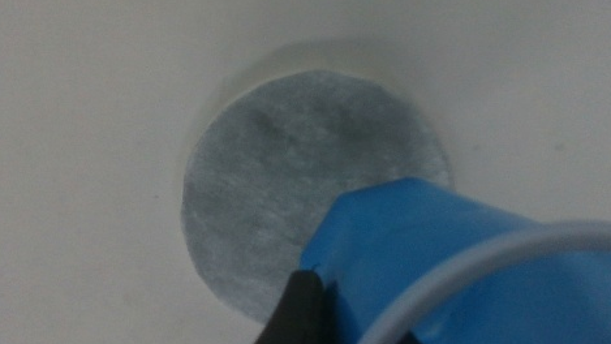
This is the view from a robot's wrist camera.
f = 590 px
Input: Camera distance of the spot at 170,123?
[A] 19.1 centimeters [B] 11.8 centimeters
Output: A
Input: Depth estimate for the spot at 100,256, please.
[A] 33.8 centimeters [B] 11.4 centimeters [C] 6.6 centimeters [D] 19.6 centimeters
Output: D
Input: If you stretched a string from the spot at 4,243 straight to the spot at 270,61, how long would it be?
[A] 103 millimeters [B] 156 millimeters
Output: A
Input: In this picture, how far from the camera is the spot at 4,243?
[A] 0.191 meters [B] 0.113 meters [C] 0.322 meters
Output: A
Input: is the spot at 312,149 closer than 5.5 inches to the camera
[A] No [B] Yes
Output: A
